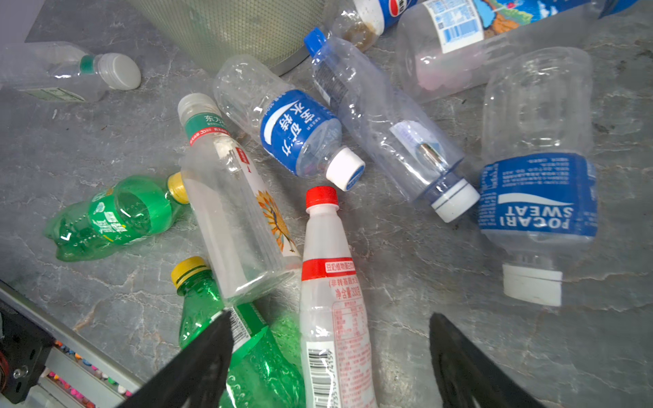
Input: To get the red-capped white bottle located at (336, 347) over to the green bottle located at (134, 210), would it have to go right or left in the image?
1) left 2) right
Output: 1
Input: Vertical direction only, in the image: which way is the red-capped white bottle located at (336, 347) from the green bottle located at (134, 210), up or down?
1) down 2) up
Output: 1
